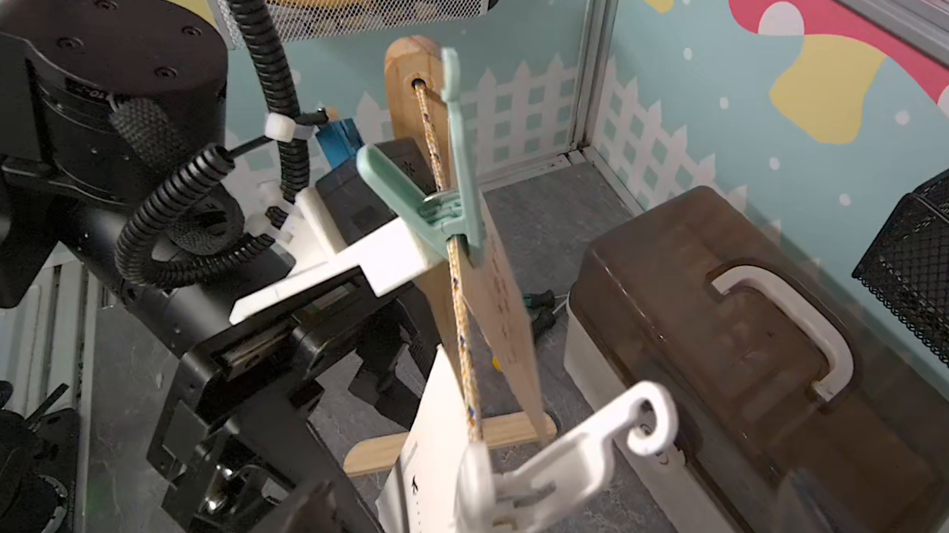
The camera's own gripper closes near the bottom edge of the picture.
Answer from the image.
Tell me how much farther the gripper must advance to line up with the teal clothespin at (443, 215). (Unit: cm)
9.8 centimetres.
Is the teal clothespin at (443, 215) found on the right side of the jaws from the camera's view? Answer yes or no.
No.
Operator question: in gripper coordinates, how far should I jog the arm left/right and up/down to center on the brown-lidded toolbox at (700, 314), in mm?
Right: 128 millimetres; down: 174 millimetres.
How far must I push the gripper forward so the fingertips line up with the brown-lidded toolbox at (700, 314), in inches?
12.0 inches.
